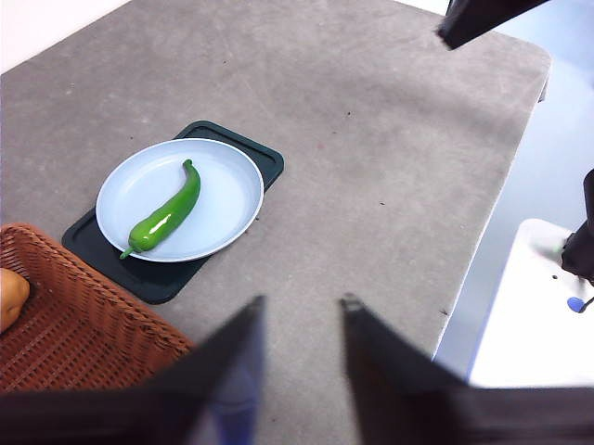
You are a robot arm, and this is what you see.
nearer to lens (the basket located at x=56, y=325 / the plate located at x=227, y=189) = basket
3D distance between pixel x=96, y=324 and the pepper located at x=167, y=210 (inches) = 6
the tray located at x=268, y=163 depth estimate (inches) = 24
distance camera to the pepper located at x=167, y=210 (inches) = 20
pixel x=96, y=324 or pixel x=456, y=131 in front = pixel x=96, y=324
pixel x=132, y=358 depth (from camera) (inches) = 16
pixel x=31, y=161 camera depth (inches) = 23
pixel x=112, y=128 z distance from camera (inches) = 25
